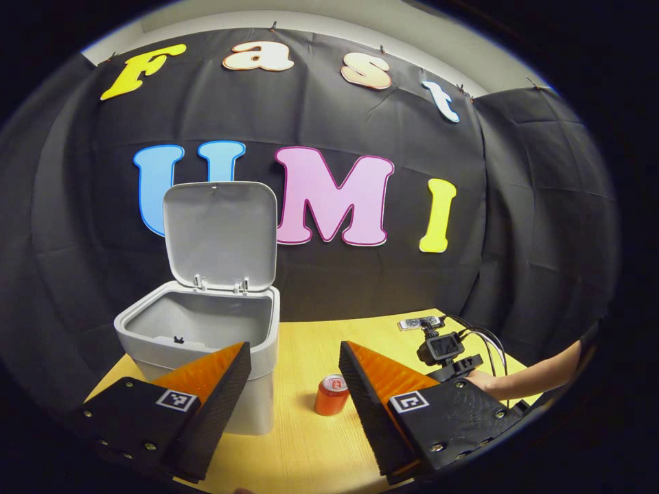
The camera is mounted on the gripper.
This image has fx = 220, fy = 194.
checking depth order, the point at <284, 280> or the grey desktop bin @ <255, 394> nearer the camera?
the grey desktop bin @ <255, 394>
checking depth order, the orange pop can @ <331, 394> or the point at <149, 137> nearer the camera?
the orange pop can @ <331, 394>
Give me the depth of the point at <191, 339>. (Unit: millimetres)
approximately 337 mm
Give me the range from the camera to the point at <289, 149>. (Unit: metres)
approximately 0.542 m
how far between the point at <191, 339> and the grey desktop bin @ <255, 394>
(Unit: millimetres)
approximately 239 mm
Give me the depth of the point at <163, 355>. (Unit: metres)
approximately 0.147 m
